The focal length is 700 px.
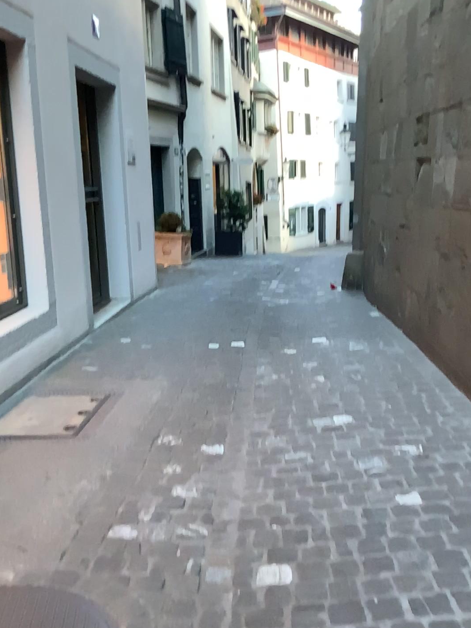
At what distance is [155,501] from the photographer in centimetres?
275

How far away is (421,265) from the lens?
190 inches

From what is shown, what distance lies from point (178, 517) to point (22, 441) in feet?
3.77

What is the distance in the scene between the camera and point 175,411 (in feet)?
12.5

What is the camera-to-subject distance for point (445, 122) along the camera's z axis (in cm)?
437

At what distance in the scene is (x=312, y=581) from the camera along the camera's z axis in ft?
7.03

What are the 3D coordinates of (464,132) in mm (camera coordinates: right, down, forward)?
(1288, -1021, 3899)

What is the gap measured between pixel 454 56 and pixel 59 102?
2.62 metres

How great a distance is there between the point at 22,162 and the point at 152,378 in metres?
1.62

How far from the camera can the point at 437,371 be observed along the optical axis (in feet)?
14.2

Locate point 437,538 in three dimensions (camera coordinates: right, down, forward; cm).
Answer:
(68, 75, 233)

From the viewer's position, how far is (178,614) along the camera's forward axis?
2.03 metres

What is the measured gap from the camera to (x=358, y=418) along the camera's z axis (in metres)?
3.61

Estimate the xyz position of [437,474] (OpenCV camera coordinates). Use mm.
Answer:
(821, 653, 2819)

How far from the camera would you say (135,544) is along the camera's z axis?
7.96ft

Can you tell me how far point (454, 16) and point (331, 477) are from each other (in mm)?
2974
